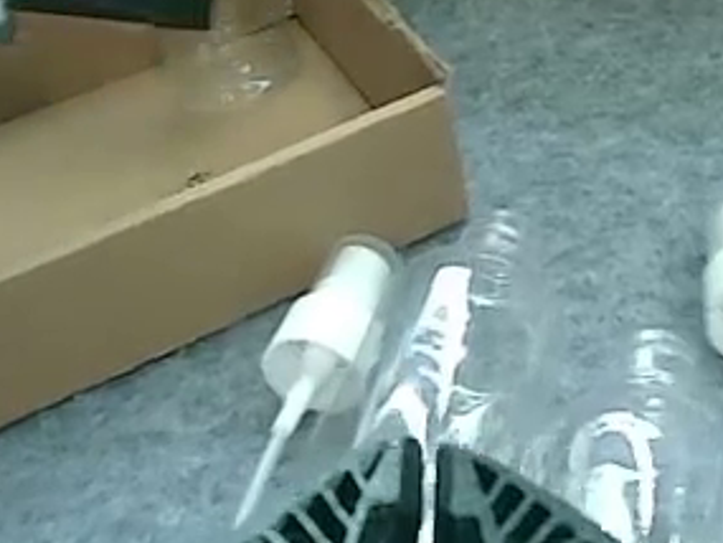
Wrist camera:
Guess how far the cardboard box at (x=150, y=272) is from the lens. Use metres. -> Maybe 0.273 m.
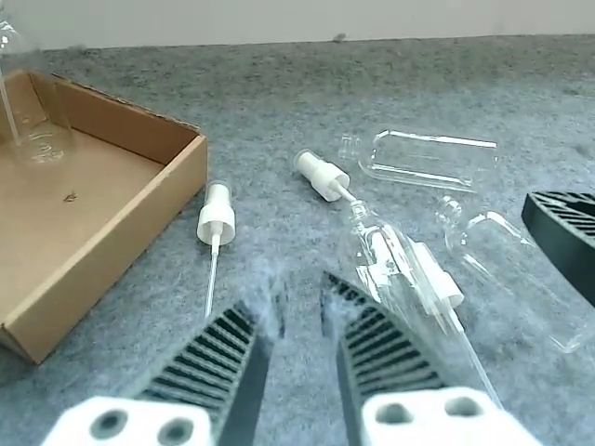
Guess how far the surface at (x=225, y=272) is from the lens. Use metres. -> Maybe 0.252 m.
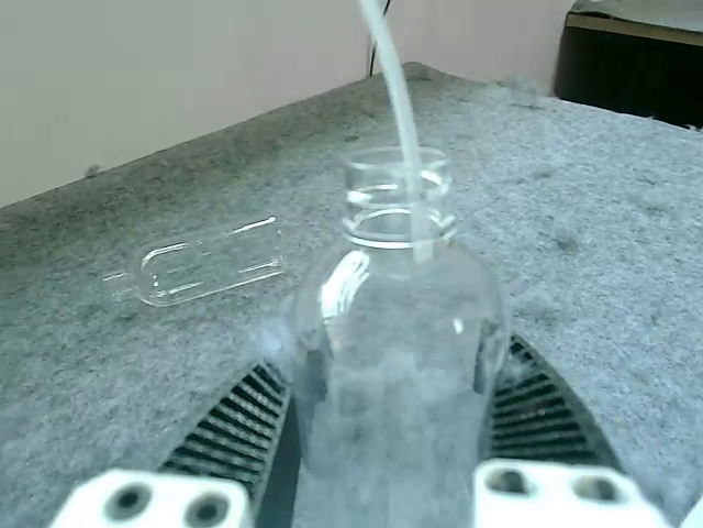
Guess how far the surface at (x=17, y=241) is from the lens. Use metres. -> Maybe 0.380 m.
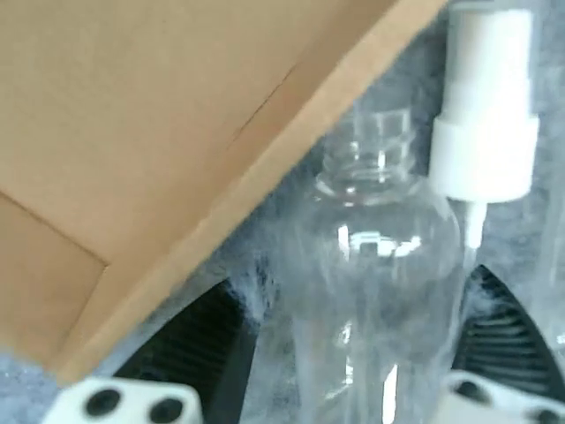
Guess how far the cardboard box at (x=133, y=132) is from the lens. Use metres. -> Maybe 0.107 m.
